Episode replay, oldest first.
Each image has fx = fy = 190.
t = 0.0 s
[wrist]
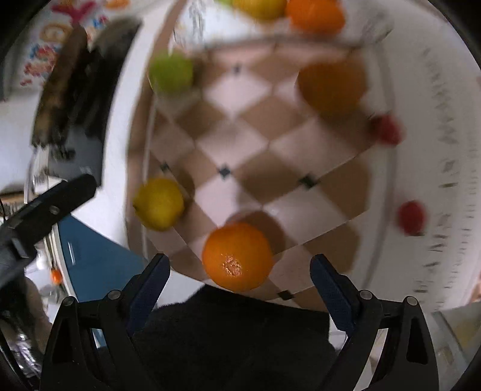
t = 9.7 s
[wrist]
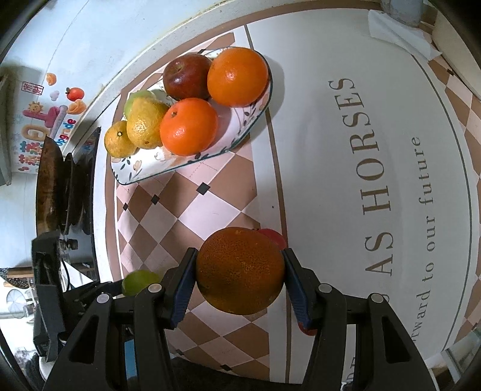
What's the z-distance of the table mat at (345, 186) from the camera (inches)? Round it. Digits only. 6
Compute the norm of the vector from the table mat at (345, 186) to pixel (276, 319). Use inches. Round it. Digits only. 6
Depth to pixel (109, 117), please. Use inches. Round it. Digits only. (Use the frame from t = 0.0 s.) 10
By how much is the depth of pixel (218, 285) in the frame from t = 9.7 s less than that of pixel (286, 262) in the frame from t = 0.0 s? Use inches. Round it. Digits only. 4
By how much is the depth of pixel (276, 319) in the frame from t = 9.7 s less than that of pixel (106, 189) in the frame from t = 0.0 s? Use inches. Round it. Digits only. 5
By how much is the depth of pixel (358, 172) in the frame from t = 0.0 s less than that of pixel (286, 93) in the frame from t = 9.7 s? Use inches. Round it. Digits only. 1
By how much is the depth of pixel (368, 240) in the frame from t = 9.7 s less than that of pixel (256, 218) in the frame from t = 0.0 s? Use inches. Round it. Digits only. 2
